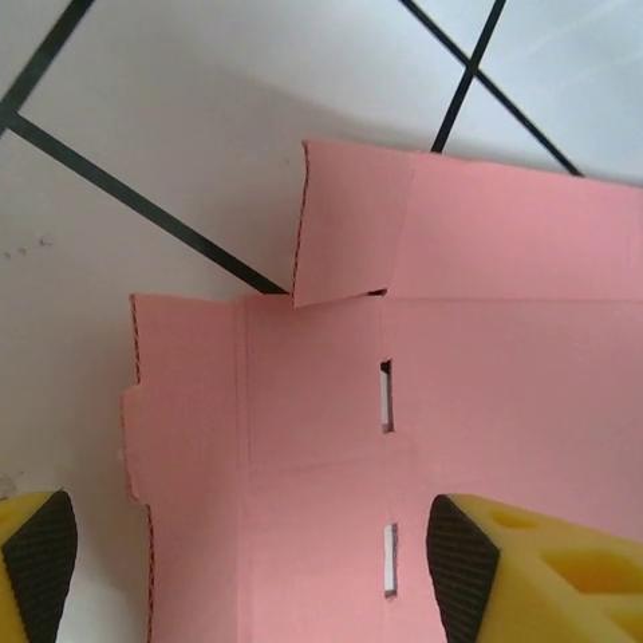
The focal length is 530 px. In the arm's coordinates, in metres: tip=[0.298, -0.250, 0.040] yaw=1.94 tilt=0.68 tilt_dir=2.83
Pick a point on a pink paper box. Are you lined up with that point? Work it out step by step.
Pink paper box: at (521, 322)
Going straight down, the gripper lands at: (190, 480)
Error right in the picture ≈ 0.114 m
Error up in the picture ≈ 0.039 m
Picture right, in the arm's axes = (cos(yaw), sin(yaw)) = (cos(1.94), sin(1.94)) = (-0.361, 0.933)
Picture up, in the arm's axes = (-sin(yaw), cos(yaw)) = (-0.933, -0.361)
Move = error right × picture right + error up × picture up = 0.114 × (-0.361, 0.933) + 0.039 × (-0.933, -0.361) = (-0.078, 0.092) m
Target = tip + move = (0.298, -0.250) + (-0.078, 0.092) = (0.220, -0.158) m
Length of the move = √((-0.078)² + 0.092²) = 0.121 m
Lined up (within 0.02 m)? 0.121 ≥ 0.02, so no
